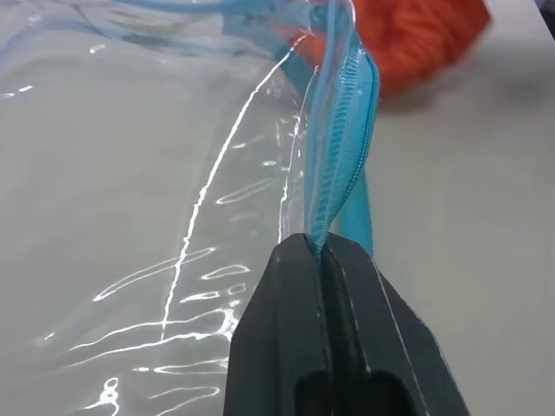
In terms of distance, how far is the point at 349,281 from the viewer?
7.0cm

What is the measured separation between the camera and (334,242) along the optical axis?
8.2 cm

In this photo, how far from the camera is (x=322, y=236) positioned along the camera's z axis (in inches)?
3.32

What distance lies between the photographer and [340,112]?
0.318ft

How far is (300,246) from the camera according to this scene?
81 millimetres

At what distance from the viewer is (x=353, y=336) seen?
0.062 metres

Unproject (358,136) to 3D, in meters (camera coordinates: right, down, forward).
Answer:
(0.019, -0.017, 0.095)

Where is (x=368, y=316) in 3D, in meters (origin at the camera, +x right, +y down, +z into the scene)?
(0.014, 0.017, 0.064)

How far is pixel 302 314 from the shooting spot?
0.207ft

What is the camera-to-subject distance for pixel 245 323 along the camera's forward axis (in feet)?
0.226

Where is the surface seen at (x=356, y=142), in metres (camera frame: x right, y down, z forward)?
(0.018, -0.015, 0.094)

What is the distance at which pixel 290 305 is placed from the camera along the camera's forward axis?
0.211 feet
